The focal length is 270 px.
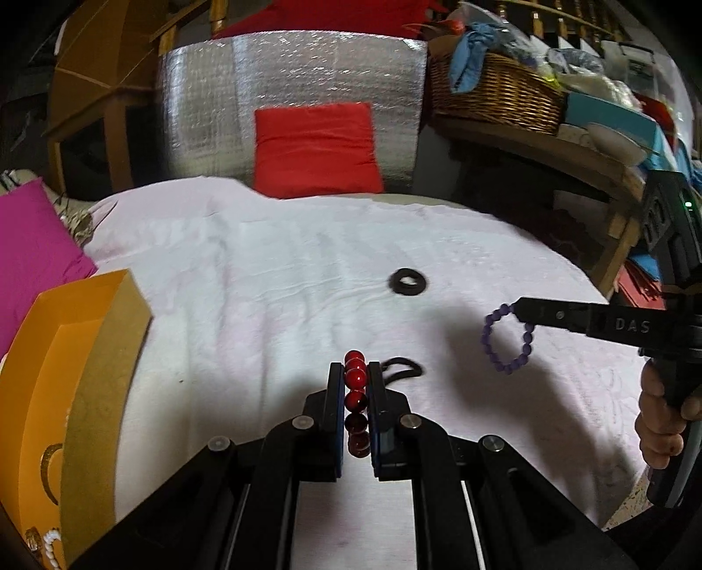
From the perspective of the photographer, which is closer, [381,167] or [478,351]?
[478,351]

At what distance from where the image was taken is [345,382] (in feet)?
0.354

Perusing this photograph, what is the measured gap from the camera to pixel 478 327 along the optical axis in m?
0.266

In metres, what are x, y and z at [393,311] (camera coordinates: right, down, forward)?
(0.045, 0.011, 0.275)

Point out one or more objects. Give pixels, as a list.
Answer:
- silver foil panel (290, 70)
- red bead bracelet (356, 397)
- gold bangle (51, 472)

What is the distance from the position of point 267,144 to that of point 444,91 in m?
0.581

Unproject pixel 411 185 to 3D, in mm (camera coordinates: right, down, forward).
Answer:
(255, -480, 1027)

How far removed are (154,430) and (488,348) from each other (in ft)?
1.000

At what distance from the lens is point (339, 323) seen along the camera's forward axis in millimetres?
259

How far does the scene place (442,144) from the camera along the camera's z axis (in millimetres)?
925

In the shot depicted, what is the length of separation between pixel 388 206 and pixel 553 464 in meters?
0.552

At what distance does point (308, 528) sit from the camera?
12.0cm

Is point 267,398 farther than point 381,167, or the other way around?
point 381,167

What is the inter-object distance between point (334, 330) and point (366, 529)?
174 mm

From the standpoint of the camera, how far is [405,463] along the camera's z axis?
6.3cm

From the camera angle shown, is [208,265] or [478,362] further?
[208,265]

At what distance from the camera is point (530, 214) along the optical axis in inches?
30.39

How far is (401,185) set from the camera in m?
1.021
